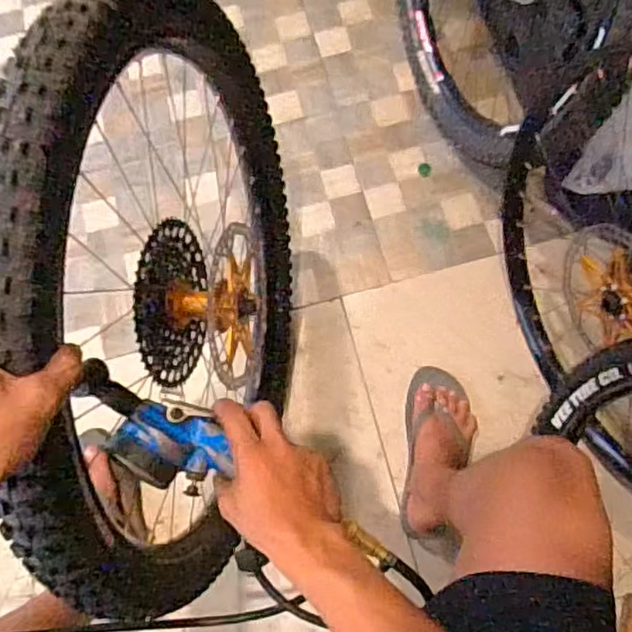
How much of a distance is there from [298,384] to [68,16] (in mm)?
694

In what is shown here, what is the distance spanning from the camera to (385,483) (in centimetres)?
99.4

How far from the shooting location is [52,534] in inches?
19.49

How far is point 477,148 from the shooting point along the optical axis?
116.0 centimetres

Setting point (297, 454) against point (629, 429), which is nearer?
point (297, 454)

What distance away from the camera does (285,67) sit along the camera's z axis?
1330 mm

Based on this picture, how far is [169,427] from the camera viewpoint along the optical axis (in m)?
0.540

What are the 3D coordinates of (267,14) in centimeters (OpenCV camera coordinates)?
(-10.1, -65.1, 138.4)

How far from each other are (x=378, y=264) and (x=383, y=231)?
0.071 meters

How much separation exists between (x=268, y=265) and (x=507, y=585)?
2.186 feet

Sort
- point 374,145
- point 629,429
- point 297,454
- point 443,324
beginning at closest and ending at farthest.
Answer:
point 297,454 < point 629,429 < point 443,324 < point 374,145

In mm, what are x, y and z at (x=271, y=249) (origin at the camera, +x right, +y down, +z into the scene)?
(-71, -109, 1040)

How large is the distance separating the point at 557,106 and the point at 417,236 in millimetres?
347

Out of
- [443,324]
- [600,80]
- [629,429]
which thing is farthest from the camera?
[443,324]

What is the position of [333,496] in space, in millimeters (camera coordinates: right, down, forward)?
(16, 156, 529)

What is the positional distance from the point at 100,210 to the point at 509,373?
0.830 meters

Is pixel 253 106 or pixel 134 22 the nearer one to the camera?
pixel 134 22

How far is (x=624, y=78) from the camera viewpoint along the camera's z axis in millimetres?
774

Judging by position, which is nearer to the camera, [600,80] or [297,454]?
[297,454]

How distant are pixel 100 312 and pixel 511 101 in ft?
2.818

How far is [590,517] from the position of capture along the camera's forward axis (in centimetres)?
48.6

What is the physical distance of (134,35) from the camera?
1.861 feet

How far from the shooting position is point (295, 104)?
1289mm
